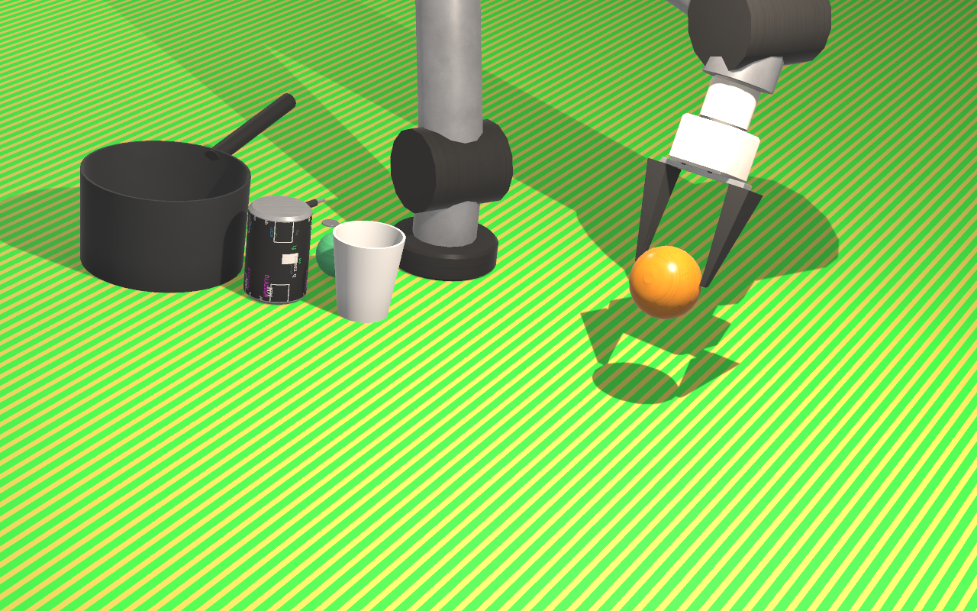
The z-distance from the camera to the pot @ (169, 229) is 2.46 m.
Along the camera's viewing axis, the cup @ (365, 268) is 2.43 m out.
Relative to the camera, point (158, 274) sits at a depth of 2.48 m.
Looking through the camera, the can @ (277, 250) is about 2.46 m away.
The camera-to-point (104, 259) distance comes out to 2.49 m.
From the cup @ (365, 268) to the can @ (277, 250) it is 0.11 m.
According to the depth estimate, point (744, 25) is 2.21 m from the camera.
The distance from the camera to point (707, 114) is 2.26 m.
